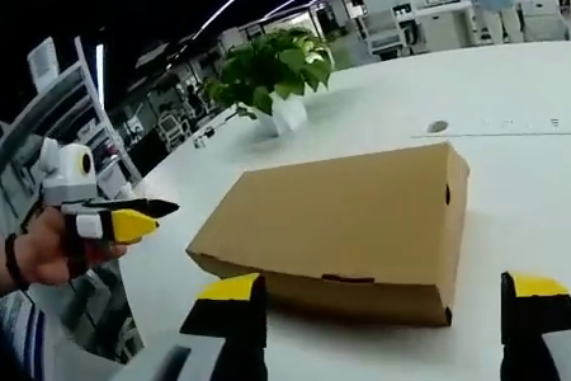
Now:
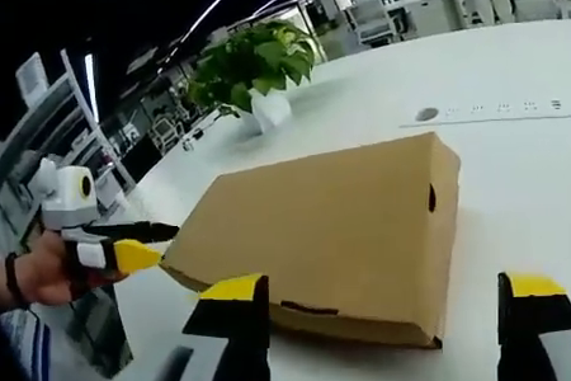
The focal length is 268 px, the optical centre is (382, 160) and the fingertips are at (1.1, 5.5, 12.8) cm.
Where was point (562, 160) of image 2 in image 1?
[560, 172]
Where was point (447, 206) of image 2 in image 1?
[461, 205]
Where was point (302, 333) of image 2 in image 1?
[324, 312]
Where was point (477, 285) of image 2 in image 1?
[481, 285]
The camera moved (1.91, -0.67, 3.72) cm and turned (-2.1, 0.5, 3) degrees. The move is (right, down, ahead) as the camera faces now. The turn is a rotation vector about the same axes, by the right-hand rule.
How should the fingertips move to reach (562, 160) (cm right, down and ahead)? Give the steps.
Same point in image 1: (560, 172)
Lens distortion: too large to triangulate
Depth: about 25.3 cm
Right of the camera: about 20.4 cm
Down from the camera: about 0.0 cm
From the fingertips = (right, down, depth) - fingertips = (20.4, 0.0, 25.3) - (1.1, 5.5, 12.8) = (19.3, -5.5, 12.5) cm
Between the fingers? no
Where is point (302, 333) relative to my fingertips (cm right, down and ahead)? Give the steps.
Same point in image 1: (324, 312)
Lens distortion: too large to triangulate
Depth: about 20.4 cm
Right of the camera: about -7.4 cm
Down from the camera: about 16.1 cm
From the fingertips = (right, down, depth) - fingertips = (-7.4, 16.1, 20.4) - (1.1, 5.5, 12.8) = (-8.5, 10.6, 7.6) cm
Between the fingers? no
